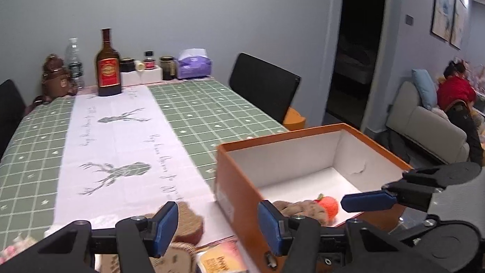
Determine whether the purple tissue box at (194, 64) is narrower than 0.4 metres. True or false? true
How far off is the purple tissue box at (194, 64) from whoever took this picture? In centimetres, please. I'd estimate 109.6 centimetres.
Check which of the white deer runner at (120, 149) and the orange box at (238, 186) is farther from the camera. The white deer runner.
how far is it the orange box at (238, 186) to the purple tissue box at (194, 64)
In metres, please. They're about 0.853 metres apart.
